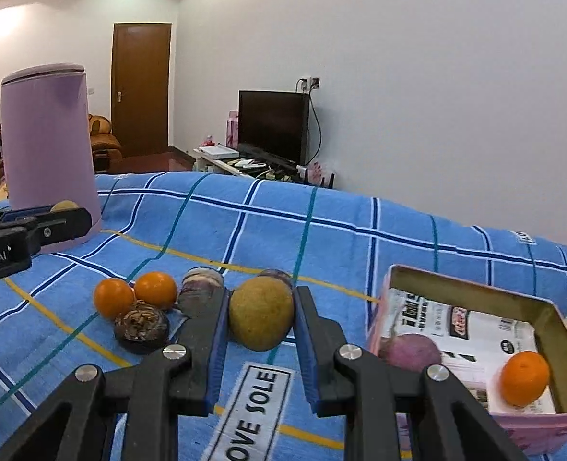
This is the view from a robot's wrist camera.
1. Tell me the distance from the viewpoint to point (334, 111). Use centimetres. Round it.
163 centimetres
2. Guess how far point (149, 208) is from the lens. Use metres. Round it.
0.37 metres
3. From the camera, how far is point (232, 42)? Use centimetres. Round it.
235 centimetres
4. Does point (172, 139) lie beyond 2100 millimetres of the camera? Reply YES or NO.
YES
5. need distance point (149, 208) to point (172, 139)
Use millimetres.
4307 millimetres
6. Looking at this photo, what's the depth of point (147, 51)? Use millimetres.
3393 millimetres
